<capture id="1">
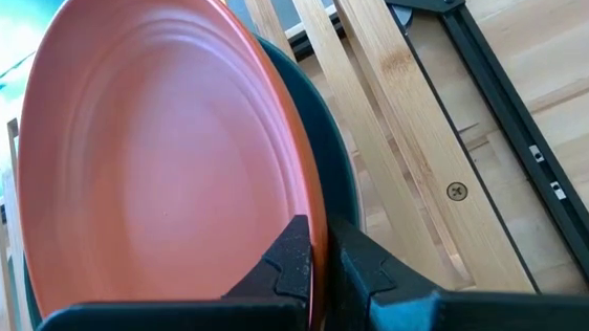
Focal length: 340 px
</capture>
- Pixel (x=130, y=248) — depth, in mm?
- 180 mm
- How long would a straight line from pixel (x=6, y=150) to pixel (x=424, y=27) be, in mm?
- 399 mm
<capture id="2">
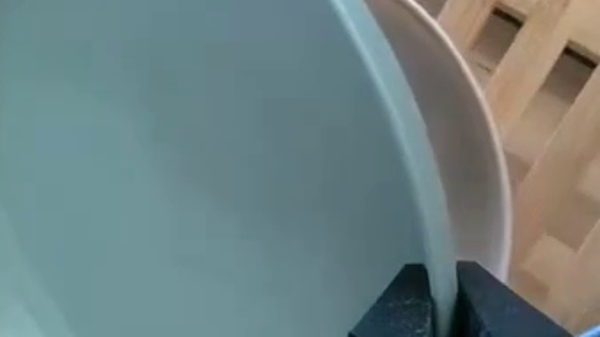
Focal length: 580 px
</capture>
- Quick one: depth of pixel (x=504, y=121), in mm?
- 184 mm
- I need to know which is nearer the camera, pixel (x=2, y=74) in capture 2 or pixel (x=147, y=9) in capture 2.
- pixel (x=147, y=9) in capture 2
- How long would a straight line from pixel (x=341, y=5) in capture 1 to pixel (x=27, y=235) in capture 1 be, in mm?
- 220 mm
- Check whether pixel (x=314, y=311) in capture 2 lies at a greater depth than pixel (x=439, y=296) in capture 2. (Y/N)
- Y
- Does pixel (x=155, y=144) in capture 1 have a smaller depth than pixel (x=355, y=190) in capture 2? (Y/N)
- N
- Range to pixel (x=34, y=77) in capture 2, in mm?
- 174 mm
